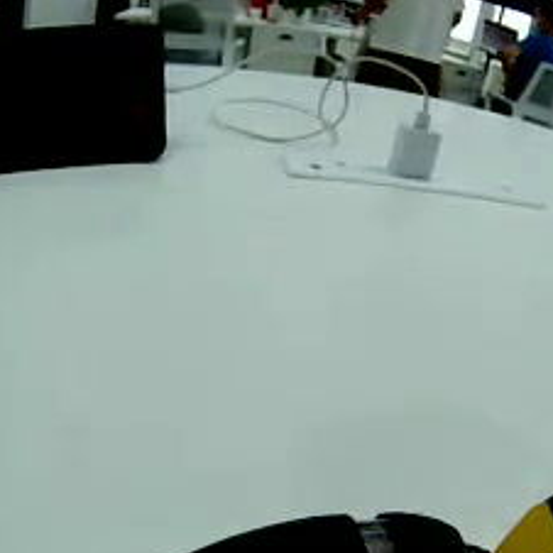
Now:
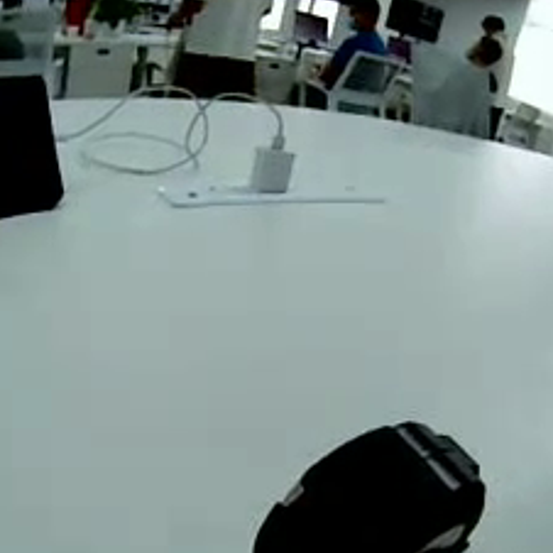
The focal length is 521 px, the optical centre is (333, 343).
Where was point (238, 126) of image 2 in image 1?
[391, 109]
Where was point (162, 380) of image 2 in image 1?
[184, 359]
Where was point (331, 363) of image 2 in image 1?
[411, 379]
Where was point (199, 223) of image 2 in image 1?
[312, 196]
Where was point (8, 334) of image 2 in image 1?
[42, 277]
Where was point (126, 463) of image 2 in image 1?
[91, 448]
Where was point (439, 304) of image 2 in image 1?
out of view
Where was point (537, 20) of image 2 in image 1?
out of view
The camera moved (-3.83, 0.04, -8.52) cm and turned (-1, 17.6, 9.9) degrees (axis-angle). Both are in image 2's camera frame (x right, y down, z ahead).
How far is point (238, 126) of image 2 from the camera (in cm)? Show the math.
In image 1: (391, 109)
Lens distortion: too large to triangulate
Estimated depth ≈ 87.1 cm
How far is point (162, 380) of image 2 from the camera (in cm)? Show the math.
In image 1: (184, 359)
Lens distortion: too large to triangulate
Estimated depth ≈ 29.4 cm
